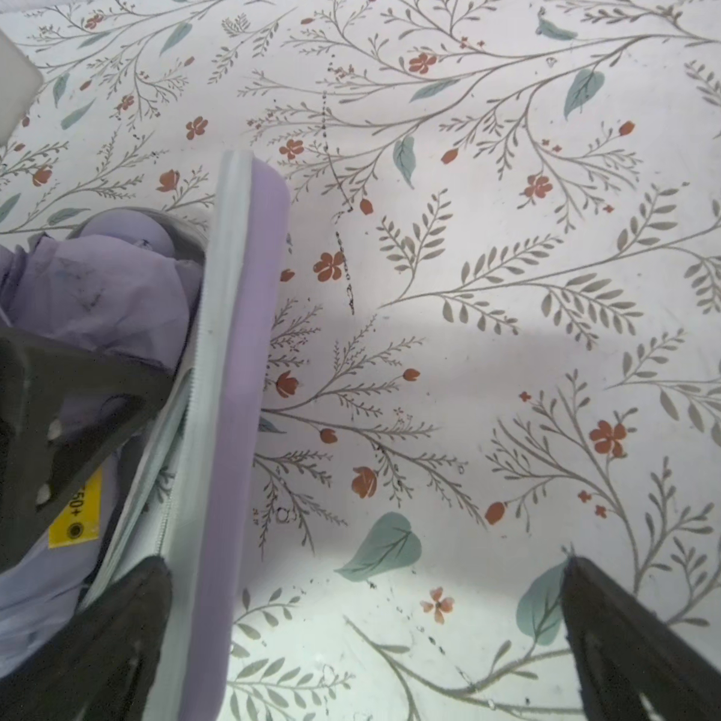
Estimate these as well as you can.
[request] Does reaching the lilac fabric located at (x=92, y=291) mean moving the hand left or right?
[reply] Left.
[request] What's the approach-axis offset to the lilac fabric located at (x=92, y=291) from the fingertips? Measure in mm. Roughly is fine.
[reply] About 97 mm.
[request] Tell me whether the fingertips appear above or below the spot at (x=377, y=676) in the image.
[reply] Above.
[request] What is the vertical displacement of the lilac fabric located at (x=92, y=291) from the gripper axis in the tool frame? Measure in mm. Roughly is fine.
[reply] 34 mm up.
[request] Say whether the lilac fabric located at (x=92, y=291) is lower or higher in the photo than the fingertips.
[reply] Higher.
